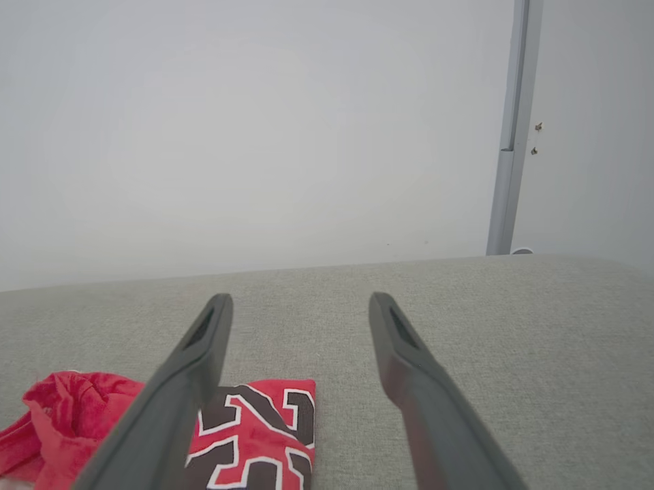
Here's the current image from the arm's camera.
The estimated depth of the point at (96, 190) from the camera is 22.5 inches.
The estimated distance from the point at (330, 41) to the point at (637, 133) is 19.4 inches.
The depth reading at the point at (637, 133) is 21.5 inches.
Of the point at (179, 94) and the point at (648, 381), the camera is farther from the point at (179, 94).
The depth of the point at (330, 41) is 18.9 inches.
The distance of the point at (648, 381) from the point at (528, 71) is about 17.1 inches.
